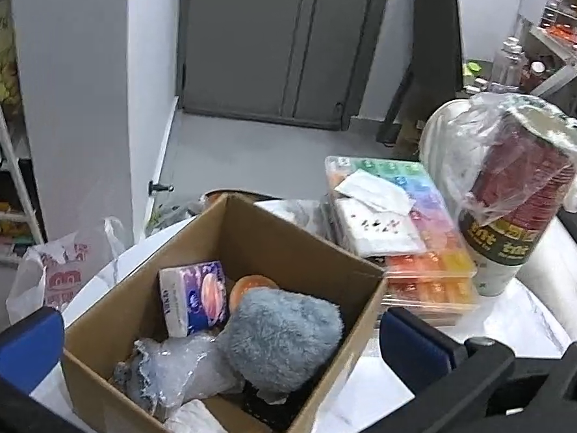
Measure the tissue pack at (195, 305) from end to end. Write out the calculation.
Real span ≈ 5.2 cm
Edge pixels: (188, 264), (200, 330)
Apparent span = √((200 - 188)² + (330 - 264)²) = 67 px
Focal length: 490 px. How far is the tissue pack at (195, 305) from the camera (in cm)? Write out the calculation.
Depth = focal length × real span / apparent span = 490 × 5.2 / 67 = 38.0 cm
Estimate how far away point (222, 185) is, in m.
1.702
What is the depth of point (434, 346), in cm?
10.6
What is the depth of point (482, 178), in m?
0.416
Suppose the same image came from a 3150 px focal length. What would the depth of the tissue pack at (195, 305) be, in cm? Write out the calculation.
Depth = focal length × real span / apparent span = 3150 × 5.2 / 67 = 244.5 cm
